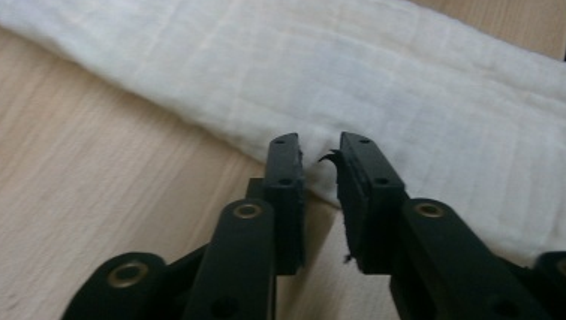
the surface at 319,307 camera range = 105mm
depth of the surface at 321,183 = 103mm
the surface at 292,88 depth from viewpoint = 110mm
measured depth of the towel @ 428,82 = 117mm
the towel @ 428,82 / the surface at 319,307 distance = 88mm
